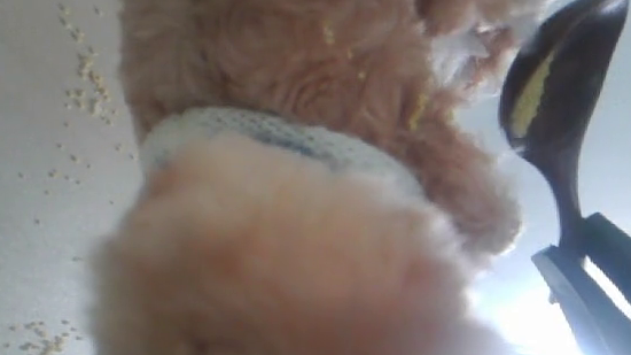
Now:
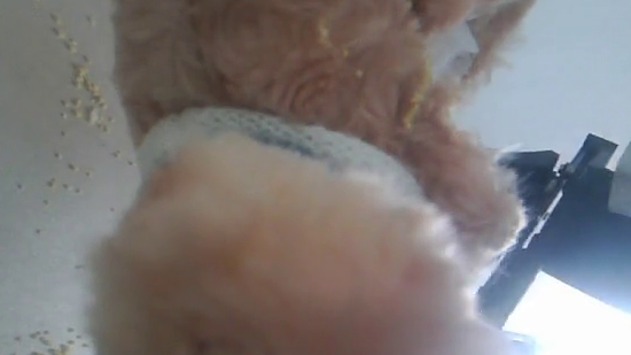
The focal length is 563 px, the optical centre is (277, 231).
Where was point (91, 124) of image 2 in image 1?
[94, 116]
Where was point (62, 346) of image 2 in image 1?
[56, 338]
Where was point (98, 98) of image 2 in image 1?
[102, 90]
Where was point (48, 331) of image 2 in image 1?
[43, 322]
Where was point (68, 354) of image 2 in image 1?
[62, 346]
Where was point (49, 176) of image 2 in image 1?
[51, 166]
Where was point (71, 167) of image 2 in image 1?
[73, 158]
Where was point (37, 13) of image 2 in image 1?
[46, 2]
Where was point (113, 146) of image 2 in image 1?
[115, 139]
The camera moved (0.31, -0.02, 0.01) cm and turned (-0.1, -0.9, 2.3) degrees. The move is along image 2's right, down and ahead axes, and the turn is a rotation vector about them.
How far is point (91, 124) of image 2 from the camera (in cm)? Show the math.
Match in image 1: (94, 116)
Lens distortion: small
Corrected for the turn = (94, 116) rotated by (0.1, 0.9, -2.3) degrees = (99, 123)
Parallax in x = 99 - 91 = 8 px, too small to triangulate
Depth by eye: about 20.8 cm
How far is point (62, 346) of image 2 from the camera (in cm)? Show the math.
Match in image 1: (56, 338)
Lens distortion: small
Corrected for the turn = (56, 338) rotated by (0.1, 0.9, -2.3) degrees = (71, 345)
Parallax in x = 71 - 62 = 9 px, too small to triangulate
Depth by eye: about 20.6 cm
